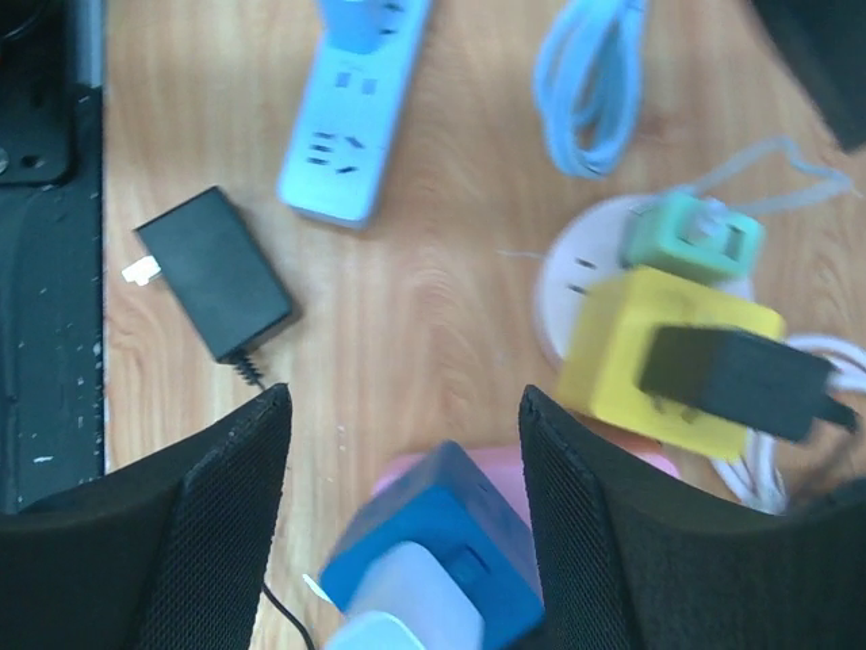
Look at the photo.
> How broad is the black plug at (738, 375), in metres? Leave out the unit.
0.025
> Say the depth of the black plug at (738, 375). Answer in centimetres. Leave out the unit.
16.1
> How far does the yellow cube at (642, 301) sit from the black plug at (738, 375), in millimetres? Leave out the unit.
55
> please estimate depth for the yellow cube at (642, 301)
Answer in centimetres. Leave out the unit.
21.1
